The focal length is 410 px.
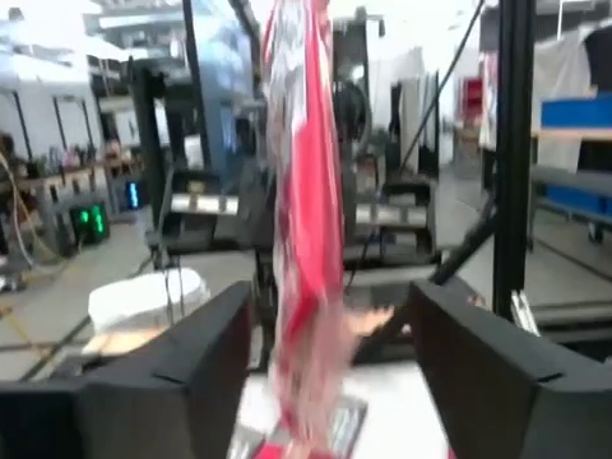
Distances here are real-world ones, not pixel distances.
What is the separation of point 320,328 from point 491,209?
58.4 cm

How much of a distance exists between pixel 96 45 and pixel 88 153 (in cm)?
122.8

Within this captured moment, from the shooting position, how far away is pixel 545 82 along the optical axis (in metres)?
3.420

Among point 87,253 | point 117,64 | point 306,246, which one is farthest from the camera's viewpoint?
point 117,64

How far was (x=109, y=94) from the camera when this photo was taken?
4849mm

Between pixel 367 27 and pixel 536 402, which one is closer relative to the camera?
pixel 536 402

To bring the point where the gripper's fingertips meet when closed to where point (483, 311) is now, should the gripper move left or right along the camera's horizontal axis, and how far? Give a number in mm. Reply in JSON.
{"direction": "right", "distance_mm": 30}

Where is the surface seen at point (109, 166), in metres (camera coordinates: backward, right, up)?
(-5.011, -2.426, 0.775)

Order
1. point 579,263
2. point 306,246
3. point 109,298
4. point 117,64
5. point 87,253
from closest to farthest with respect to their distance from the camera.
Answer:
point 306,246 < point 109,298 < point 579,263 < point 87,253 < point 117,64

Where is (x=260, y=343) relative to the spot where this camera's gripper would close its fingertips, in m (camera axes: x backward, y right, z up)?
(-0.571, -0.083, -0.169)

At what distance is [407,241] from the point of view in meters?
0.281

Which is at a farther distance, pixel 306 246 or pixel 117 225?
pixel 117 225

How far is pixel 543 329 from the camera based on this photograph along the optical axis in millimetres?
690

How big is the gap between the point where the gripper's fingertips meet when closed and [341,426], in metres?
0.465

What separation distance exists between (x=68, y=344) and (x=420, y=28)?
16.382ft

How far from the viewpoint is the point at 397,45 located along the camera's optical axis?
5071 millimetres

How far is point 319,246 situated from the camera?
3.95 inches

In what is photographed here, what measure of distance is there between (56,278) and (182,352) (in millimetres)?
4252

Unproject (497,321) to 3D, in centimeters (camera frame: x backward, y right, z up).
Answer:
(-8.1, 3.7, -1.8)

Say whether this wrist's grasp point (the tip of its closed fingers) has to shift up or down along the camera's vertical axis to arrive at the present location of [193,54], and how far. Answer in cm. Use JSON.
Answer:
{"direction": "up", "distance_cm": 37.0}

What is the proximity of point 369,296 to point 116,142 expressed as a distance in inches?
195.35

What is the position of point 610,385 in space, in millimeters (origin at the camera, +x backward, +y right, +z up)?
(-58, 43, -22)

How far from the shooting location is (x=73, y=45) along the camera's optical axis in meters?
4.525

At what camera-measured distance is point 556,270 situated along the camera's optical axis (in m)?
2.971

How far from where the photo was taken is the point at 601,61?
3.013m

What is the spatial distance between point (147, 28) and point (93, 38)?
0.601m

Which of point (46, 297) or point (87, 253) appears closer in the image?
point (46, 297)
